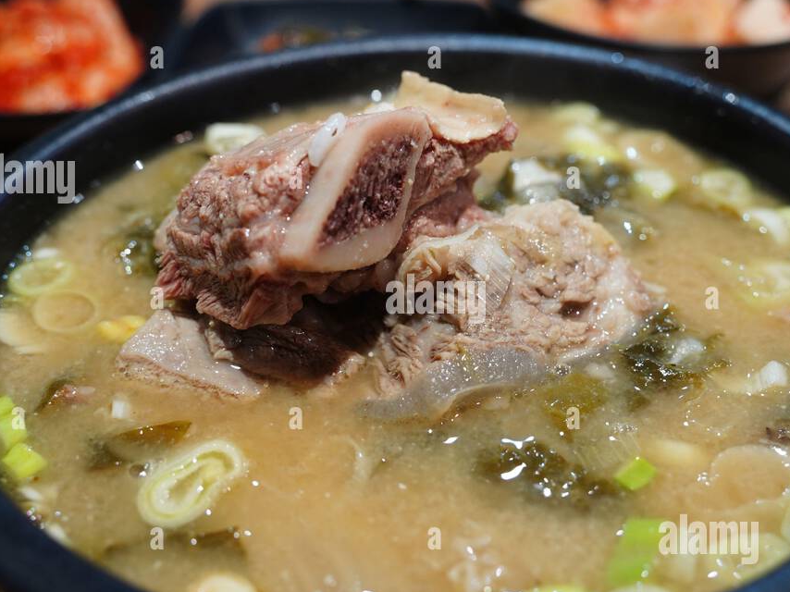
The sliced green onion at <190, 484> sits 0.19 m from the camera.
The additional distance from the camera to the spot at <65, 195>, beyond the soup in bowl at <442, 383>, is 0.04 m.
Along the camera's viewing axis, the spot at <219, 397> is 0.21 m out.
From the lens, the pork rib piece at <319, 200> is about 0.19 m away.
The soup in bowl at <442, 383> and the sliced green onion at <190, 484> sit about 0.04 m from each other.
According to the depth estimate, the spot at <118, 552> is 0.18 m from the camera.
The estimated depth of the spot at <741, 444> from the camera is 0.20 m.
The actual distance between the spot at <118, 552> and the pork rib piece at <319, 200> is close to 0.06 m.
